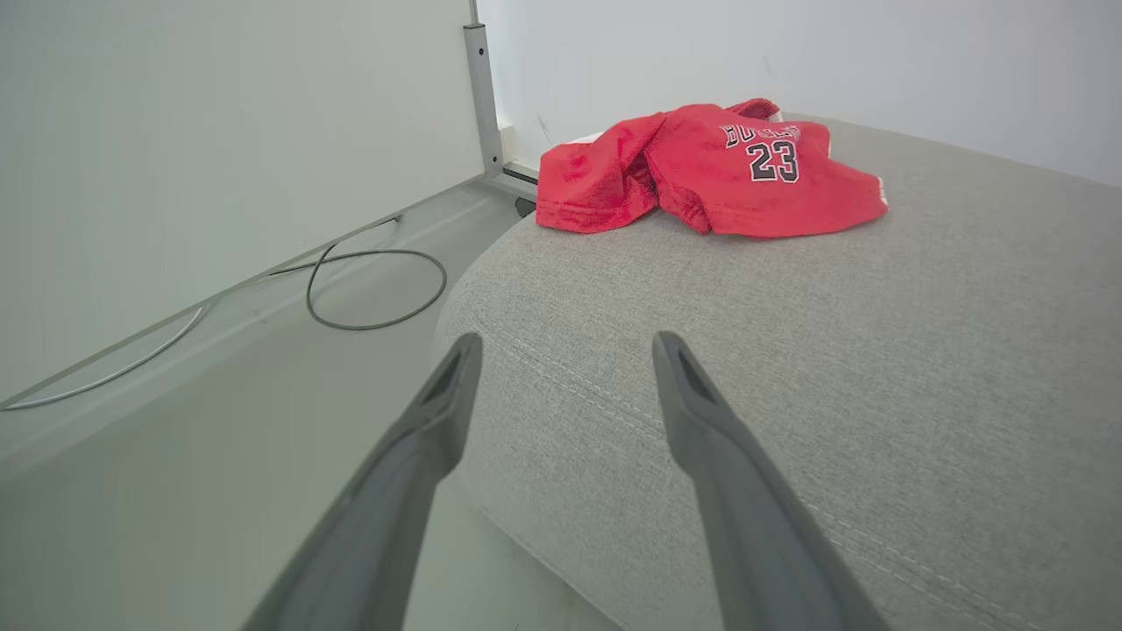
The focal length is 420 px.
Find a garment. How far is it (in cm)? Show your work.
Pixel: (734, 169)
Opposite edges: (541, 168), (852, 168)
Apparent size = 852 - 541 = 311 px
Actual size ≈ 21.9 cm
Depth = focal length × actual size / apparent size = 420 × 21.9 / 311 = 29.6 cm
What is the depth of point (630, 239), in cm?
29.4
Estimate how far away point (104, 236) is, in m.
0.531
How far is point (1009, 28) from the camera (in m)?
0.447
